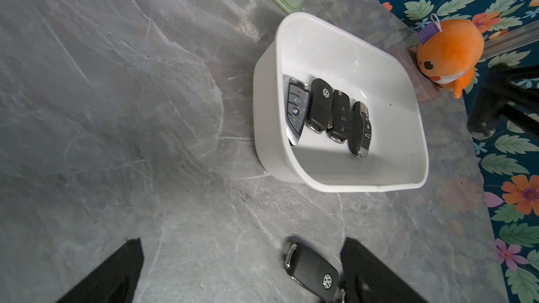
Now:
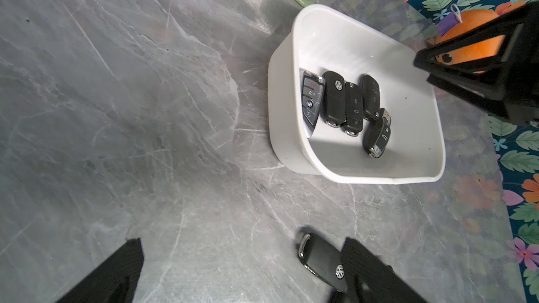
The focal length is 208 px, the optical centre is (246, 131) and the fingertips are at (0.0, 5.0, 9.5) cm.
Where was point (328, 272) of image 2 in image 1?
[315, 282]
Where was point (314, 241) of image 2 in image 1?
[301, 251]
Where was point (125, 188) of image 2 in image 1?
[100, 202]
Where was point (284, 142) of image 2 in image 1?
[269, 150]
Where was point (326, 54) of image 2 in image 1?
[313, 61]
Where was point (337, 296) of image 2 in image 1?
out of view
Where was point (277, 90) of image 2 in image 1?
[262, 96]
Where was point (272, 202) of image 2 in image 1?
[258, 212]
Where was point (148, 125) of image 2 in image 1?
[126, 134]
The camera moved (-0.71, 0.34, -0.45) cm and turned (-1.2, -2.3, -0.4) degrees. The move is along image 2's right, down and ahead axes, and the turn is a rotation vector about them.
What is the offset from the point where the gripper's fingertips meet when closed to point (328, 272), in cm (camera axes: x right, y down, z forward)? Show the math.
Match in image 1: (315, 282)
Lens distortion: small
Corrected for the turn = (315, 282) rotated by (1.2, 2.3, 0.4) degrees = (322, 278)
Parallax in x = 322 - 328 = -6 px, too small to triangulate
Estimated depth ≈ 21.1 cm
Right of the camera ≈ 8.3 cm
Down from the camera ≈ 13.4 cm
Offset = (right, down, depth) - fingertips = (8.3, 13.4, 21.1) - (0.0, 5.0, 9.5) = (8.3, 8.4, 11.6) cm
Between the fingers? no
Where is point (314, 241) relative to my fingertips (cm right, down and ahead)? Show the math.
Match in image 1: (301, 251)
Lens distortion: small
Corrected for the turn = (301, 251) rotated by (1.2, 2.3, 0.4) degrees = (308, 247)
Parallax in x = 308 - 314 = -6 px, too small to triangulate
Estimated depth ≈ 21.4 cm
Right of the camera ≈ 7.0 cm
Down from the camera ≈ 10.6 cm
Offset = (right, down, depth) - fingertips = (7.0, 10.6, 21.4) - (0.0, 5.0, 9.5) = (7.0, 5.6, 11.9) cm
Between the fingers? no
